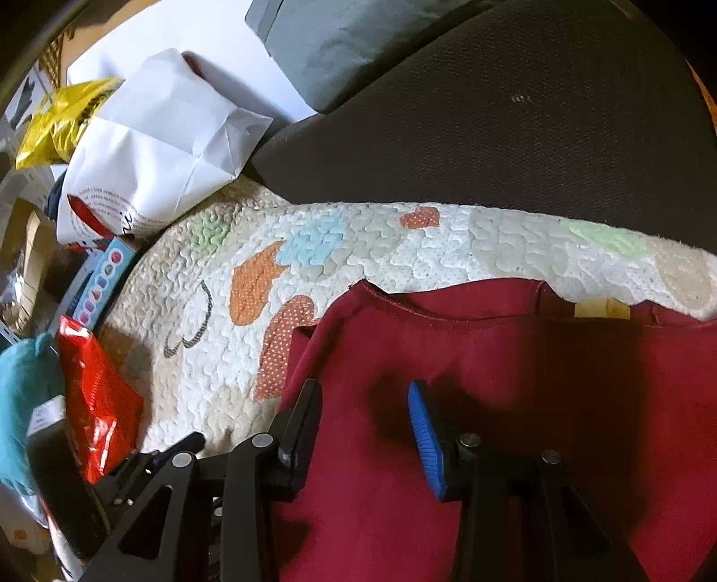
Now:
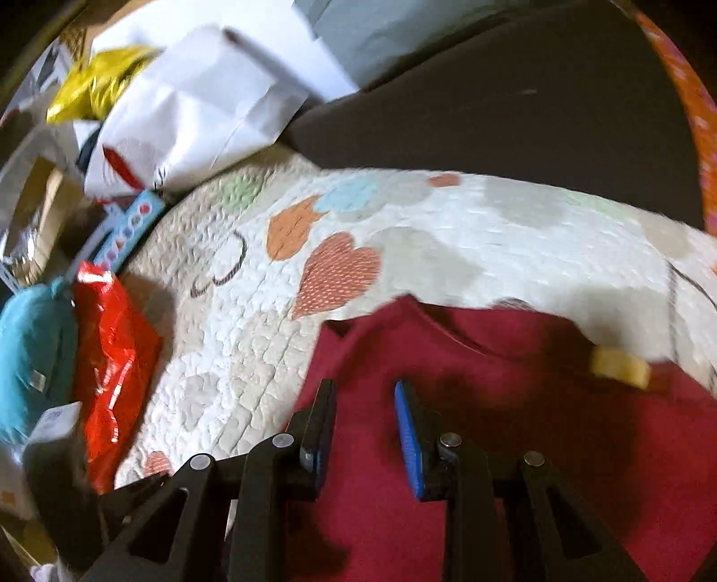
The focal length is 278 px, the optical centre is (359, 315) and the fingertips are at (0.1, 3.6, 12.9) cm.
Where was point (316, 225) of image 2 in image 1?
[276, 284]
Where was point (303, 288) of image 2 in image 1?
[263, 364]
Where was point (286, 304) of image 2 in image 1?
[247, 382]
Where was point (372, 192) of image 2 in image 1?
[337, 239]
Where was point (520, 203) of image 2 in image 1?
[511, 248]
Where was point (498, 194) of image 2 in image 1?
[483, 237]
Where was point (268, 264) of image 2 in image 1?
[230, 330]
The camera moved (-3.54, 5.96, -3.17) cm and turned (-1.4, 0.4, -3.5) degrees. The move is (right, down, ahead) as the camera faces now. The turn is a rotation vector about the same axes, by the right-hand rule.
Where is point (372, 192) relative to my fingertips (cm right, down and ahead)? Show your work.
In image 1: (337, 239)
Lens distortion: too large to triangulate
Estimated depth ≈ 31.0 cm
Right of the camera ≈ 1.5 cm
Down from the camera ≈ -14.8 cm
From the fingertips = (right, down, depth) - fingertips = (1.5, -14.8, 31.0) - (0.1, 3.6, 12.9) = (1.4, -18.4, 18.1) cm
Between the fingers? no
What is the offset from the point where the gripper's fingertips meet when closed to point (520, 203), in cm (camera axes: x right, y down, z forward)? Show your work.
In image 1: (511, 248)
Lens distortion: too large to triangulate
Estimated depth ≈ 22.1 cm
Right of the camera ≈ 15.7 cm
Down from the camera ≈ -10.9 cm
From the fingertips = (right, down, depth) - fingertips = (15.7, -10.9, 22.1) - (0.1, 3.6, 12.9) = (15.6, -14.5, 9.2) cm
Between the fingers? no
